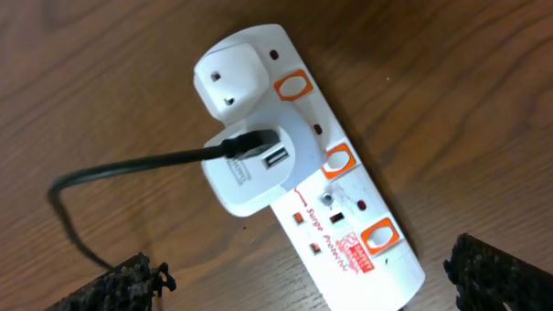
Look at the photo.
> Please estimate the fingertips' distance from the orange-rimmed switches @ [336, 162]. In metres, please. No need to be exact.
About 0.11 m.
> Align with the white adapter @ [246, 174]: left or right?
Hmm, left.
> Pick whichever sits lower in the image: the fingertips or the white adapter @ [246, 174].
In the image, the fingertips appear lower than the white adapter @ [246, 174].
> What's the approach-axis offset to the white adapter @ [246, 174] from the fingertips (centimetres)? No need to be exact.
8 cm in the pointing direction.
